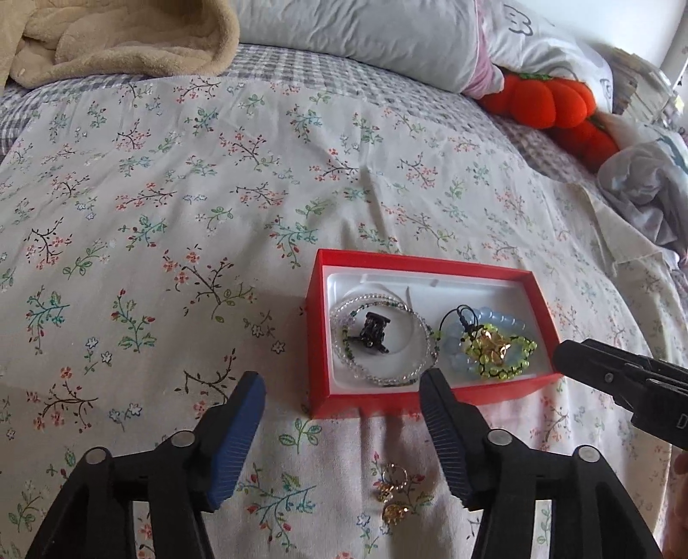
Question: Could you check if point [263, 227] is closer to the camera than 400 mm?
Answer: yes

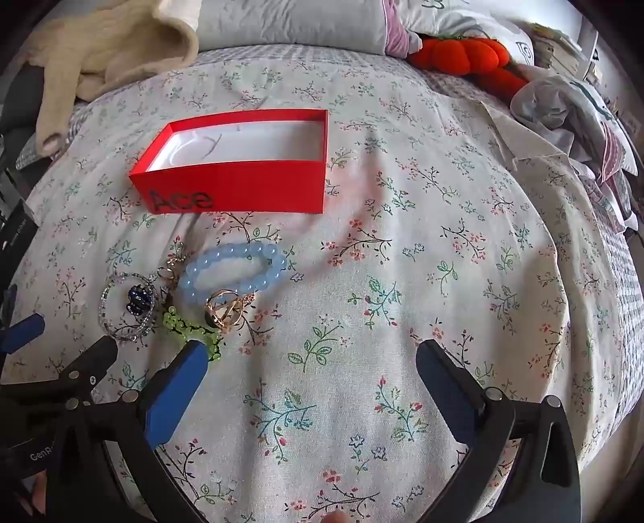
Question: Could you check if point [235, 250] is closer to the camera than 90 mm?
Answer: no

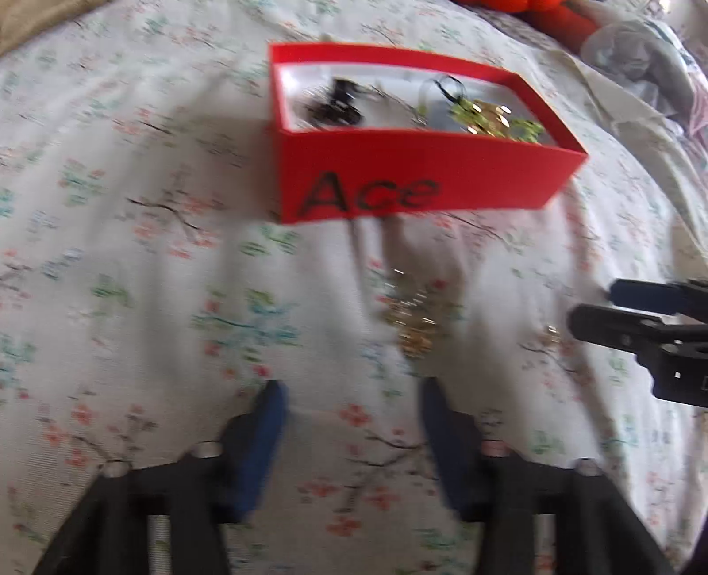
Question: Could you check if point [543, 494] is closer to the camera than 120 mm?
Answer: yes

